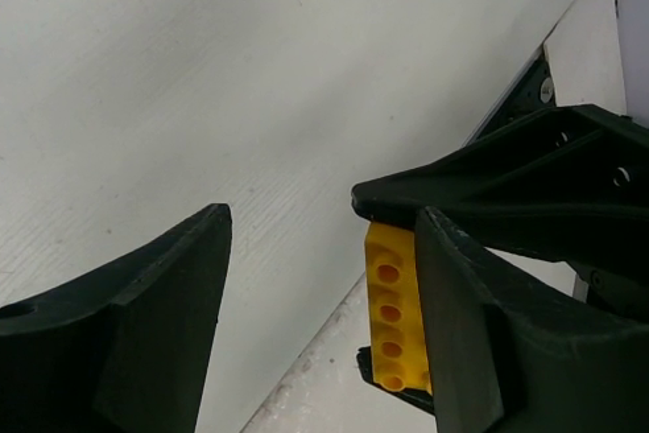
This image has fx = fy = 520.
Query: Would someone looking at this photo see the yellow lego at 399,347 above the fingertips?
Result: No.
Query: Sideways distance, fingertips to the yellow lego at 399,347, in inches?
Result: 1.0 inches right to line up with the yellow lego at 399,347.
